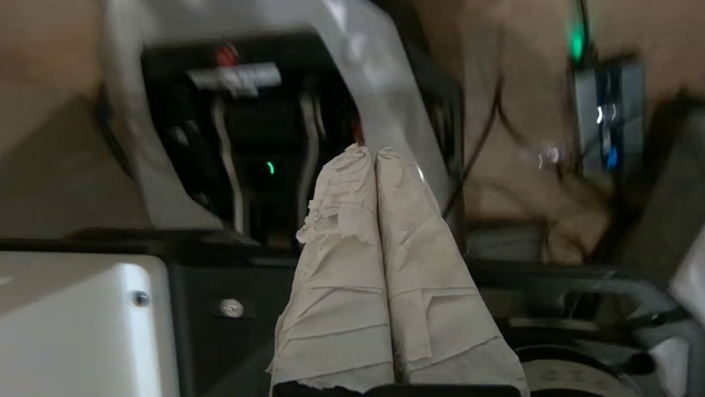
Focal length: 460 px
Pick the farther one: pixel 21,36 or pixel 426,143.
Pixel 21,36.
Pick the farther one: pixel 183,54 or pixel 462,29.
Pixel 462,29.
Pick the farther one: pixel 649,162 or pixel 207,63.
Pixel 649,162.
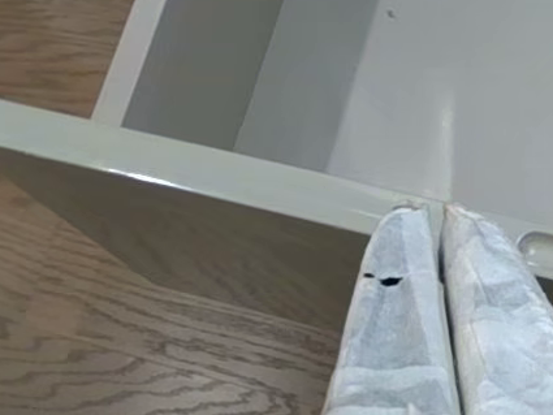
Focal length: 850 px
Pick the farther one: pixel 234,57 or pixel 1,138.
Pixel 234,57.
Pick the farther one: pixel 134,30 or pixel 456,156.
Pixel 456,156.
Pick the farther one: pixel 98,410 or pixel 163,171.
Pixel 98,410.
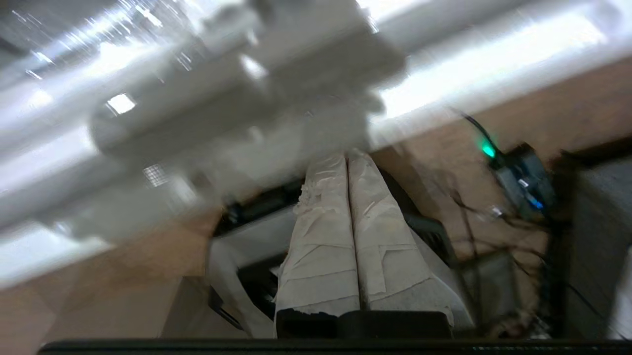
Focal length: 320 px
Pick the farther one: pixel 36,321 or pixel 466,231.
Pixel 36,321.
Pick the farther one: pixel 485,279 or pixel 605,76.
Pixel 485,279.
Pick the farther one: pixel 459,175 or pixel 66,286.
Pixel 66,286.
